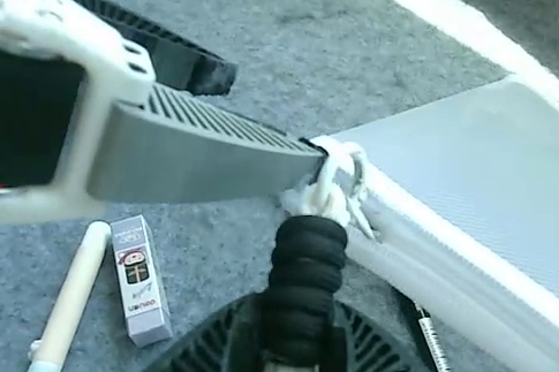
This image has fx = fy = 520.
1. Suppose the robot is aiming for the black pen @ 418,320 but is positioned above the white pen @ 47,359 by mistake. To fix this, should it move right or left?
Right.
2. To push the black pen @ 418,320 toward the white pen @ 47,359, should I put my hand on the right or left side of the black pen @ 418,320, as seen from the camera?
Right.
